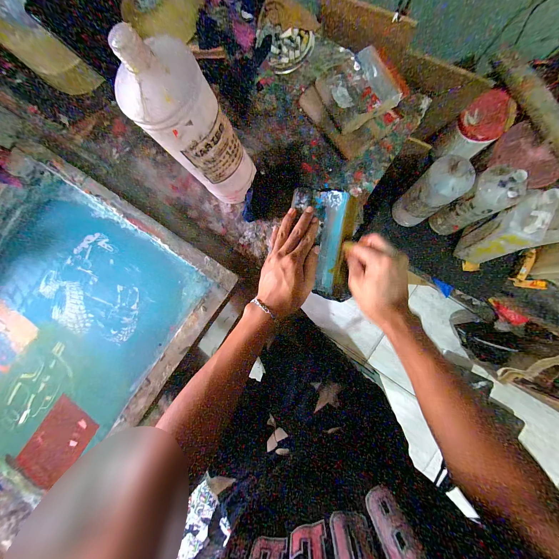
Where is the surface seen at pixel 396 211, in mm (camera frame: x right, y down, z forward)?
(304, -176, 634)

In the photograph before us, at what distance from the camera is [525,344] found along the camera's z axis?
29.38 inches

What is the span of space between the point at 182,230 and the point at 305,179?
0.23 m

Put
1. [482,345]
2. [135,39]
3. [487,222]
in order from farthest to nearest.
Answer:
[482,345]
[487,222]
[135,39]

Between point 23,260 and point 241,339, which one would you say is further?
point 23,260

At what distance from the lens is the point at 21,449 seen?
0.43 m

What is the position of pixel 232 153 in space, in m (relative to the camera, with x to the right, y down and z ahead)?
(-0.060, -0.161, 0.310)

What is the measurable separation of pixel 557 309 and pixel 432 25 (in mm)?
739

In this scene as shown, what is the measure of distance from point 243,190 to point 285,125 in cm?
15.3

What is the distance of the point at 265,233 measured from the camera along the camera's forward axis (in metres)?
0.41

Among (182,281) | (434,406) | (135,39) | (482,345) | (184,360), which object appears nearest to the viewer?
(135,39)

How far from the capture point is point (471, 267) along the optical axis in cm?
62.0

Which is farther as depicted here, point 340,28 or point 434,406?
point 340,28

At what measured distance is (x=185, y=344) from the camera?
372 mm

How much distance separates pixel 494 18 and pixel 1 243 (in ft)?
3.46

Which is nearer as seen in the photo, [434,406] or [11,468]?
[434,406]

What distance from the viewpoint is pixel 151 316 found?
422 millimetres

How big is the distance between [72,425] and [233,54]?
0.70m

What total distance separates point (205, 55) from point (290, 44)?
0.15m

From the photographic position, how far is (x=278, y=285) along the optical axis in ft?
1.11

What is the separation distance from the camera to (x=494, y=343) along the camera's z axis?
2.653ft

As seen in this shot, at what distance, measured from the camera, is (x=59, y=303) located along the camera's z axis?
1.433 ft

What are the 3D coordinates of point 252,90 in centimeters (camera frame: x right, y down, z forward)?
(-4.7, -33.3, 43.0)
